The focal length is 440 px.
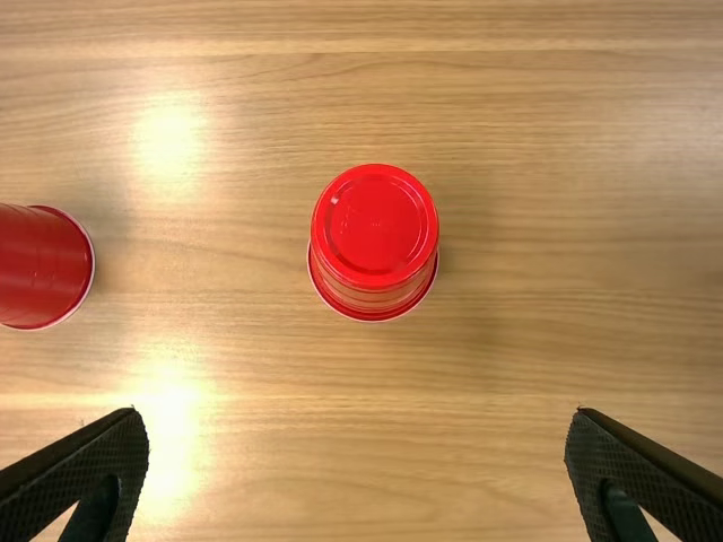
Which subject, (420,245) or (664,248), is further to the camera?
(664,248)

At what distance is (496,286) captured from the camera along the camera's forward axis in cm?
32.2

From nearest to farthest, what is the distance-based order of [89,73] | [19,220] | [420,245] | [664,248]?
[420,245], [19,220], [664,248], [89,73]

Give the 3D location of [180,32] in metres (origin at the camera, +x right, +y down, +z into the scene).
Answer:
(-0.140, -0.194, 0.348)

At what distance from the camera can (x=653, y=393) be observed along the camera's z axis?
0.312 metres

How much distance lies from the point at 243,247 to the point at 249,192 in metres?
0.043

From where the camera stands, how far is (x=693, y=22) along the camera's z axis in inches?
13.29

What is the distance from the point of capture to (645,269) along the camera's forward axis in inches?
12.62

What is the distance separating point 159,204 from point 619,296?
351mm

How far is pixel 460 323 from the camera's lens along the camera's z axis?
32.0cm

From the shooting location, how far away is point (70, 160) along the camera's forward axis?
341mm

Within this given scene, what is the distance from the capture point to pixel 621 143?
0.330 meters

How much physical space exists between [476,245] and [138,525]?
0.319 metres

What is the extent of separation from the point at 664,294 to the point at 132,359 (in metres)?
0.396

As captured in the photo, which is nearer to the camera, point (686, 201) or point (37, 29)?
point (686, 201)

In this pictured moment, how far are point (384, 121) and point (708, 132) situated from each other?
0.246 meters

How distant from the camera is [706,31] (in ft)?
1.104

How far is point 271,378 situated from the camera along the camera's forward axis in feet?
1.050

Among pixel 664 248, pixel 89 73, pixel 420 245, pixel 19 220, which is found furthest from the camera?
pixel 89 73

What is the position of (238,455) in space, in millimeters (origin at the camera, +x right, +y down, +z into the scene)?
(-83, 132, 315)

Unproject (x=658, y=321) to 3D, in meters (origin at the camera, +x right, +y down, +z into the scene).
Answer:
(0.222, 0.035, 0.317)

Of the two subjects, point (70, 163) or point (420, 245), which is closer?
point (420, 245)

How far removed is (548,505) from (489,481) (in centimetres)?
4.4
